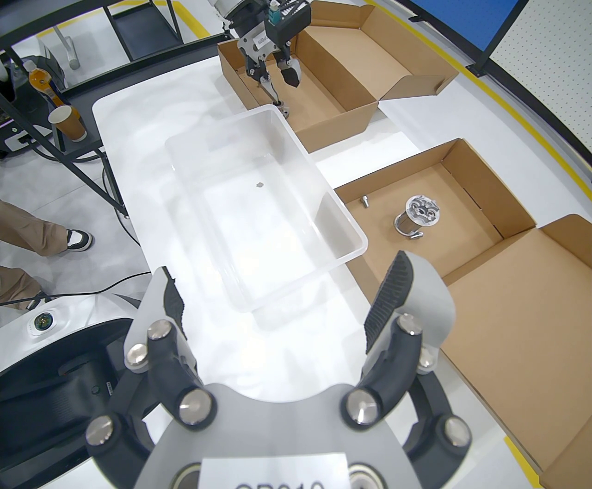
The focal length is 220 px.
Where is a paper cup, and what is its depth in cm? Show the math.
Location: (68, 121)
Edges: (61, 132), (79, 114)
Apparent size = √((79 − 61)² + (132 − 114)²) = 25 px
Actual size ≈ 7.6 cm
Depth = focal length × actual size / apparent size = 220 × 7.6 / 25 = 66.9 cm
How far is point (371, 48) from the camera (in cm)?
54.2
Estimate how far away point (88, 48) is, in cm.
138.4
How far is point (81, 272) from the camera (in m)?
0.887
